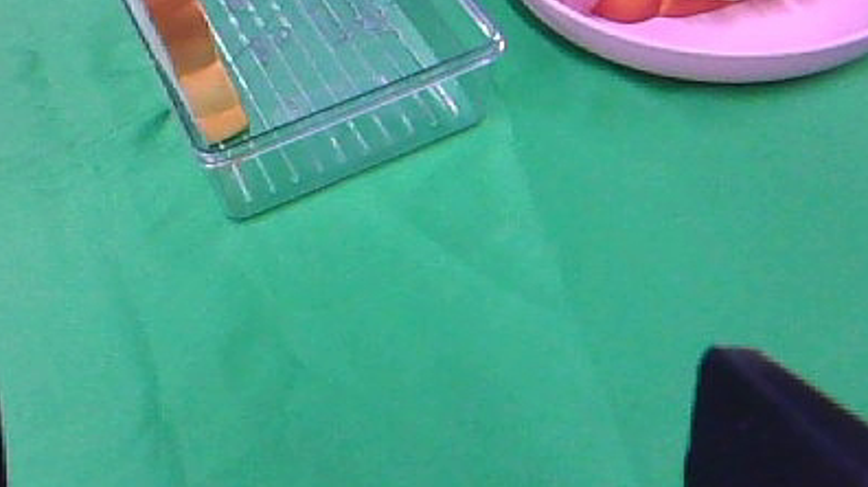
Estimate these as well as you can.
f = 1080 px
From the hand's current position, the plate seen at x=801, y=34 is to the right.
